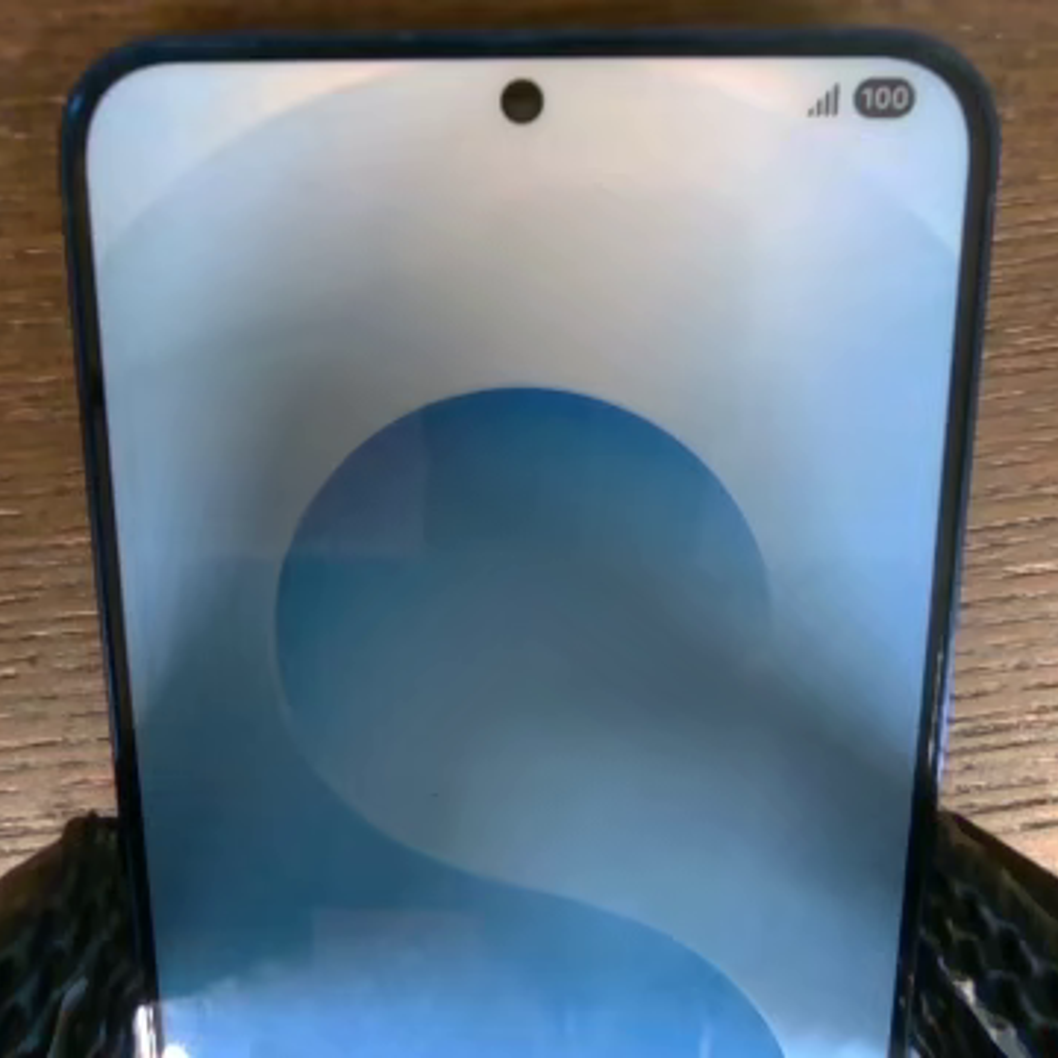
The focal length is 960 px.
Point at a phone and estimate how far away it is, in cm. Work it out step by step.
Pixel: (527, 292)
Edge pixels: (95, 545), (956, 545)
Span in pixels = 956 - 95 = 861 px
Real span ≈ 7.4 cm
Depth = focal length × real span / span in pixels = 960 × 7.4 / 861 = 8.3 cm
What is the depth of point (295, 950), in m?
0.090
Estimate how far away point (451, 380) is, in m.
0.079
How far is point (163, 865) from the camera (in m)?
0.087
